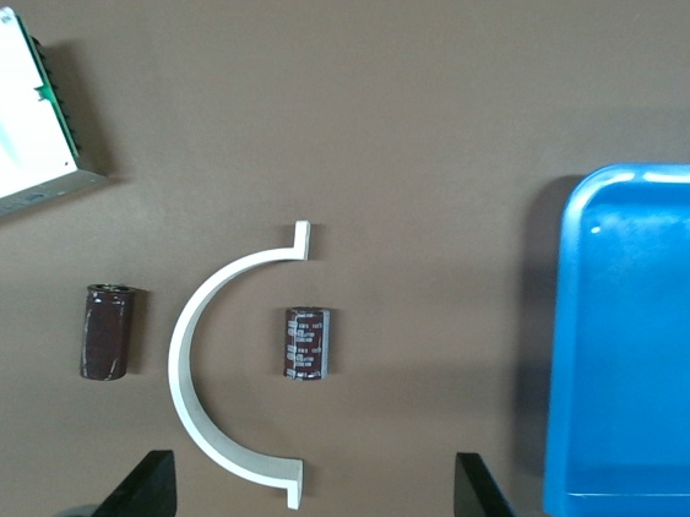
<question>what correction lines the end effector up with the metal box at (x=4, y=116)? horizontal and vertical
[millimetres] Reply in plain English.</question>
<answer>Translate 193 millimetres to the left and 160 millimetres up.</answer>
<question>How far am I from the white curved bracket at (x=180, y=368), measured at the fingertips, in millimetres? Reply in plain English.</question>
<answer>I estimate 186 millimetres.</answer>
<question>what's the forward distance to the metal box at (x=4, y=116) from the fingertips along the approach axis
[millimetres] Reply in plain English.</question>
<answer>About 131 millimetres.</answer>
